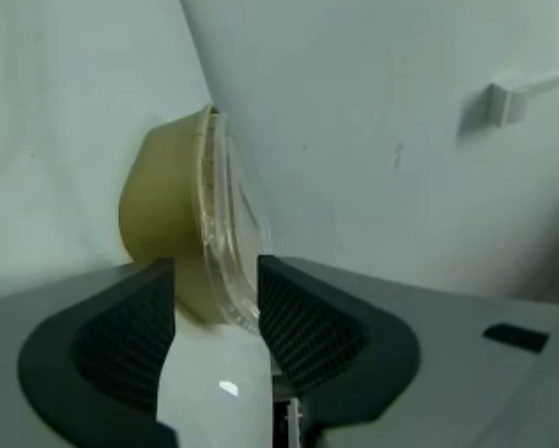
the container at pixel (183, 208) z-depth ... 11.2cm
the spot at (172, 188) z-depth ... 11.3cm
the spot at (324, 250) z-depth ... 68.8cm
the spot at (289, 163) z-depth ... 48.4cm
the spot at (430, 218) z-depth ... 67.8cm
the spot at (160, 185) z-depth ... 11.4cm
